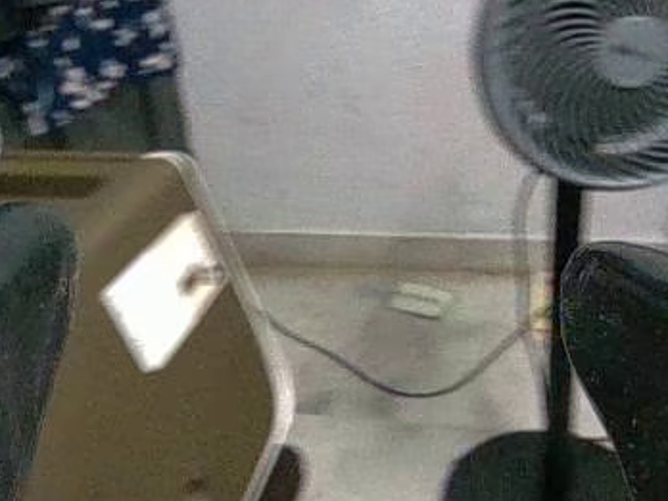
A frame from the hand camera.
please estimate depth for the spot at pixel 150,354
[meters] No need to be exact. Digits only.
0.44
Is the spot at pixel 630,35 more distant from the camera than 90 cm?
no
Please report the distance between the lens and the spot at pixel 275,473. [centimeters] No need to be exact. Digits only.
60
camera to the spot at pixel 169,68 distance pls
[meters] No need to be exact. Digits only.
1.29
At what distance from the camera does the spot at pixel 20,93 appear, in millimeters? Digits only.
1000
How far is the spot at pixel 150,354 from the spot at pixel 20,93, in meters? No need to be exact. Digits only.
0.69
